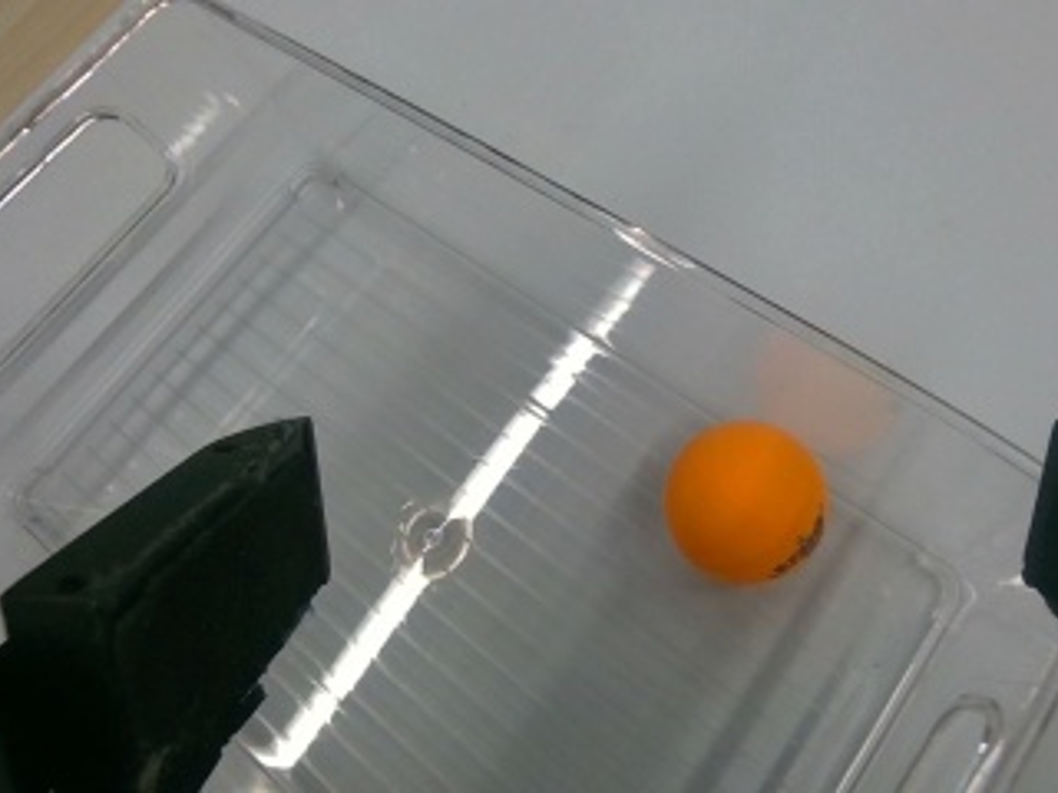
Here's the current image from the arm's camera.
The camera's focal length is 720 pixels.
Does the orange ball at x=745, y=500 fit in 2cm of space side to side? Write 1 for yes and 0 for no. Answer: 0
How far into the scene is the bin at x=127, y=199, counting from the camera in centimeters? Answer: 27.3cm or so.
